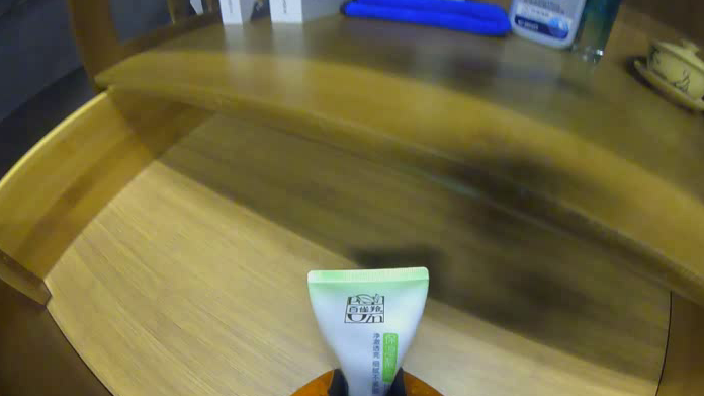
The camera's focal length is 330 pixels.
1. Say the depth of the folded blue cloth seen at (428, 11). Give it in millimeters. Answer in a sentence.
The folded blue cloth seen at (428, 11) has a depth from the camera of 224 mm.
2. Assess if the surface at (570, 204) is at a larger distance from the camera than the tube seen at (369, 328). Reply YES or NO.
NO
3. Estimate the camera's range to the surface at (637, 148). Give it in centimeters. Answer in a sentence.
The z-distance from the camera to the surface at (637, 148) is 11.5 cm.
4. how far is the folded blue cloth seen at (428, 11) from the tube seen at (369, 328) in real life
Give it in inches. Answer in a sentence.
Taking depth into account, the tube seen at (369, 328) and the folded blue cloth seen at (428, 11) are 10.4 in apart.
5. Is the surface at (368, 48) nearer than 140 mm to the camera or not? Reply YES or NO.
NO
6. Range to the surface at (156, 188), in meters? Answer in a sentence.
The distance from the camera to the surface at (156, 188) is 0.257 m.
